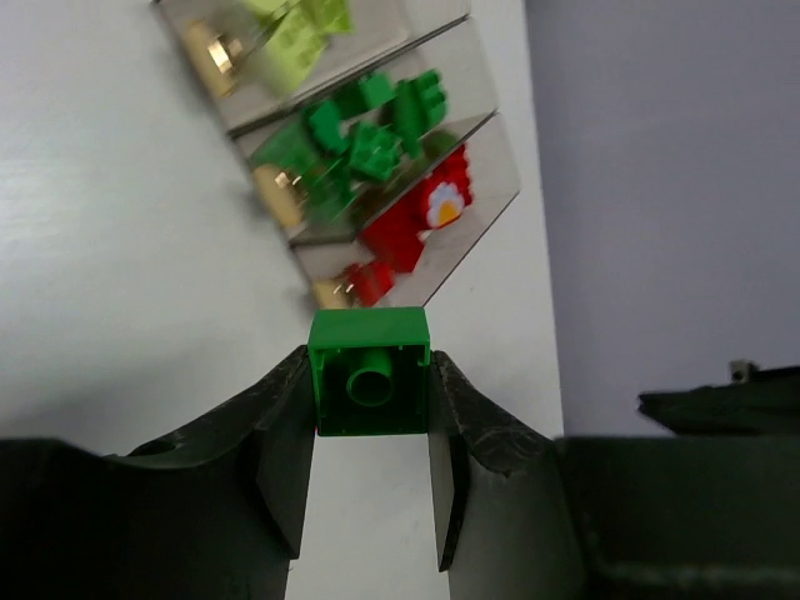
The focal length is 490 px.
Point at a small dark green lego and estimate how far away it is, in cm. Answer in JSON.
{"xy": [368, 353], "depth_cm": 13.2}
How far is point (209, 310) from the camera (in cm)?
29.5
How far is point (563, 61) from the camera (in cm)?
63.9
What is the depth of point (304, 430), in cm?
12.2
